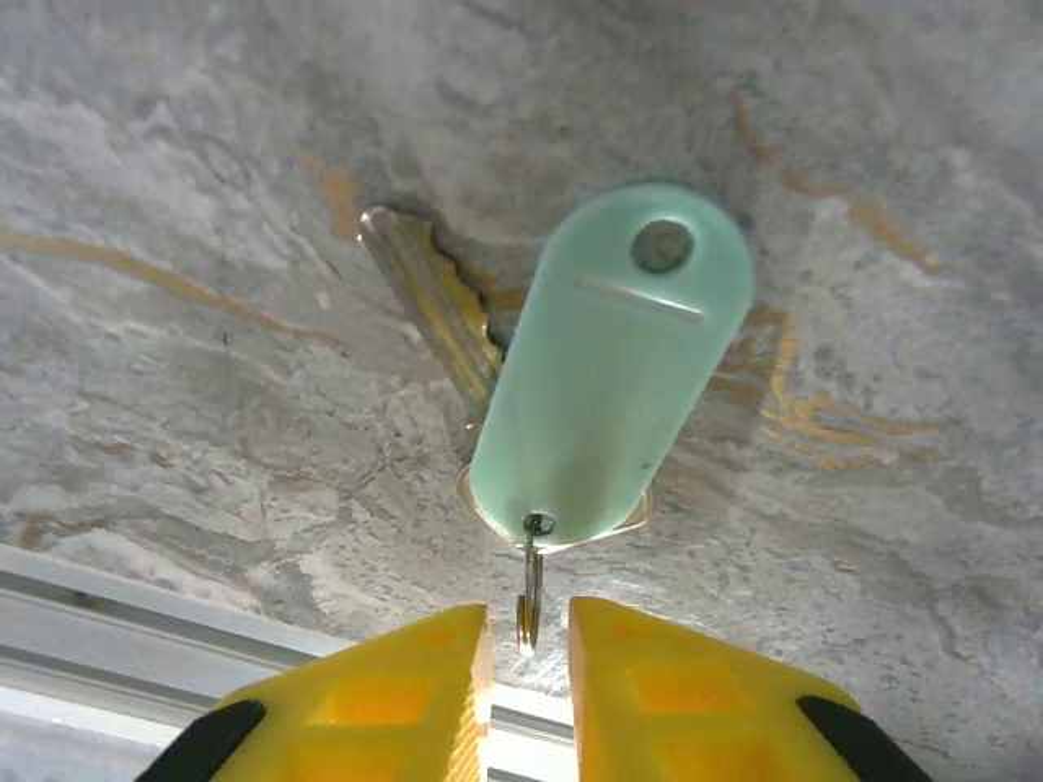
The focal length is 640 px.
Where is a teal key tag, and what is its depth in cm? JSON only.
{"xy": [611, 383], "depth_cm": 7.3}
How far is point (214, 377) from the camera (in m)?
0.079
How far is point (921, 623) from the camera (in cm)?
10.0
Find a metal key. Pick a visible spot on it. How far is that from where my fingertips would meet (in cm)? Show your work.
Where the fingertips would meet: pixel (530, 632), depth ≈ 9.3 cm
Metal key: pixel (427, 302), depth ≈ 6.9 cm
Forward = object depth − fingertip depth = 6.9 − 9.3 = -2.4 cm
Right of the fingertips ≈ -1.1 cm
Down from the fingertips ≈ -4.5 cm
Distance = √(forward² + right² + down²) = √((-2.4)² + (-1.1)² + (-4.5)²) = 5.2 cm
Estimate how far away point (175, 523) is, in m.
0.098
